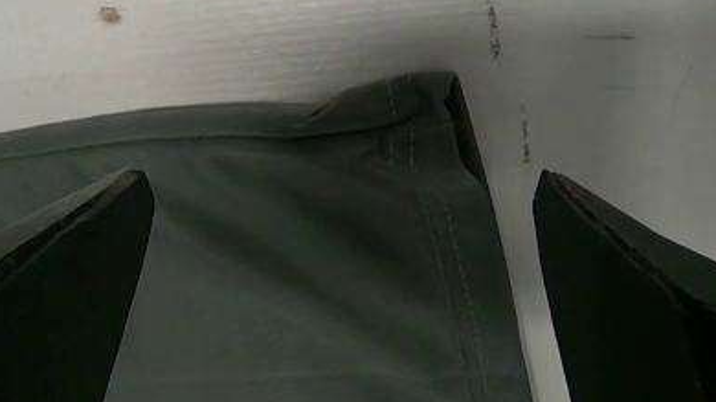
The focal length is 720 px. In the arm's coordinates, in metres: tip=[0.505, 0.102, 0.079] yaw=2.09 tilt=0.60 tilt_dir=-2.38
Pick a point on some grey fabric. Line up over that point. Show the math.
Grey fabric: at (320, 382)
Spot straight below the gripper: (382, 108)
Offset right in the picture ≈ -0.021 m
Offset up in the picture ≈ -0.103 m
Picture right, in the arm's axes = (cos(yaw), sin(yaw)) = (cos(2.09), sin(2.09)) = (-0.496, 0.868)
Picture up, in the arm's axes = (-sin(yaw), cos(yaw)) = (-0.868, -0.496)
Move = offset right × picture right + offset up × picture up = -0.021 × (-0.496, 0.868) + (-0.103) × (-0.868, -0.496) = (0.100, 0.033) m
New position = tip + move = (0.505, 0.102) + (0.100, 0.033) = (0.605, 0.135) m
Length of the move = √(0.100² + 0.033²) = 0.105 m
Lined up before moving (within 0.02 m)? 0.105 ≥ 0.02, so no
